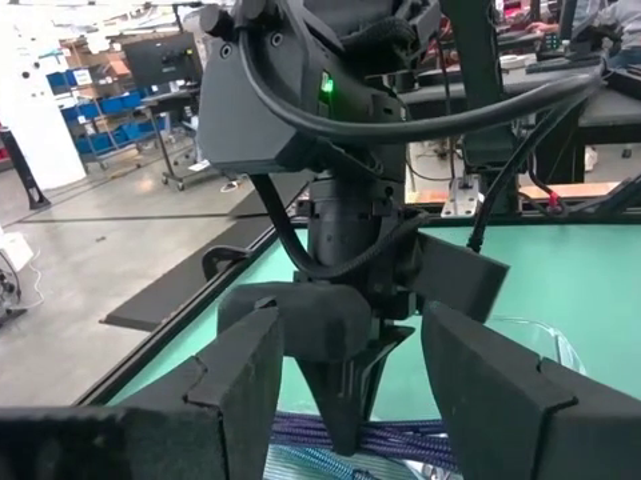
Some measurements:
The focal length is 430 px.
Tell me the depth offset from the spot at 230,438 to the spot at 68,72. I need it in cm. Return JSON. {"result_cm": 500.3}
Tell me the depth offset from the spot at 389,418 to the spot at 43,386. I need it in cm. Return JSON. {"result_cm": 158.6}
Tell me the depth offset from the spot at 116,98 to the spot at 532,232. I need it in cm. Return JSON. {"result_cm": -450.3}
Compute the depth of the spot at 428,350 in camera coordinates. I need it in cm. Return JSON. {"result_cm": 10.1}
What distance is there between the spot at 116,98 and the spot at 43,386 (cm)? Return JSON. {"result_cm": 410.9}
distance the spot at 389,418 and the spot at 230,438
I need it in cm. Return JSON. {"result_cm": 34.6}
